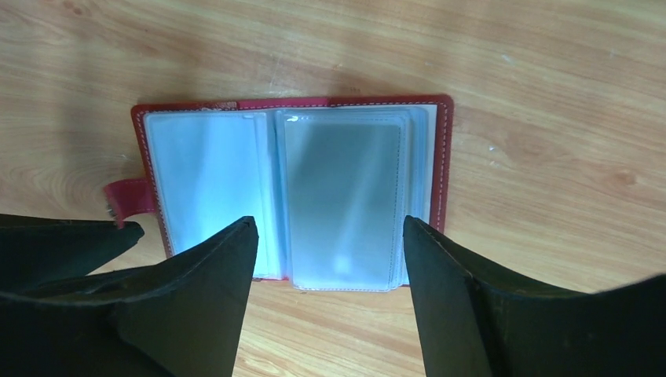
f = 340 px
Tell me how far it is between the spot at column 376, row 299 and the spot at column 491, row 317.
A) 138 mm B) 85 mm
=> A
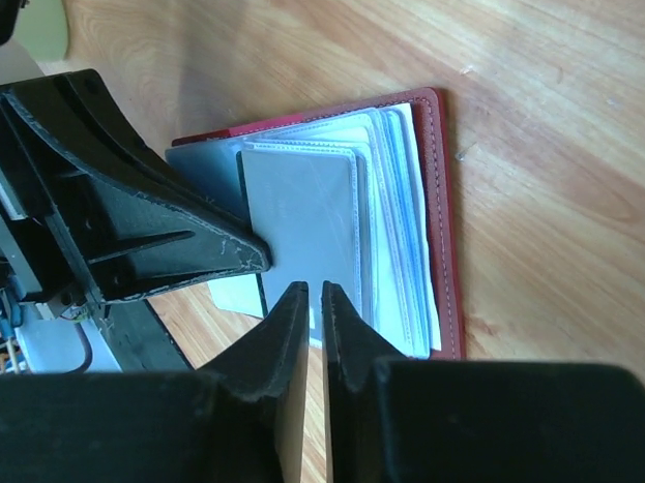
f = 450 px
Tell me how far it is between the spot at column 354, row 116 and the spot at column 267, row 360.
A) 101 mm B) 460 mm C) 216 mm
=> A
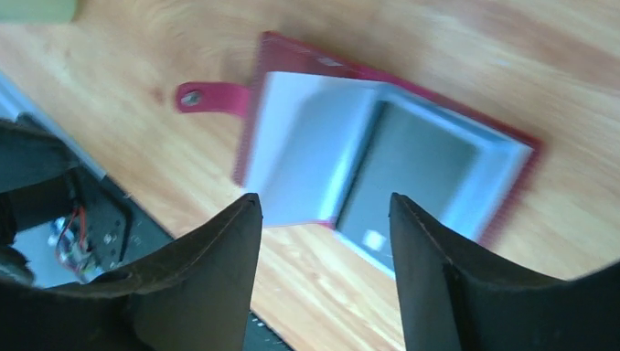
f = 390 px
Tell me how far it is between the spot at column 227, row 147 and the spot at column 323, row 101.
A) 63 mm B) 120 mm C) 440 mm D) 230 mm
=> B
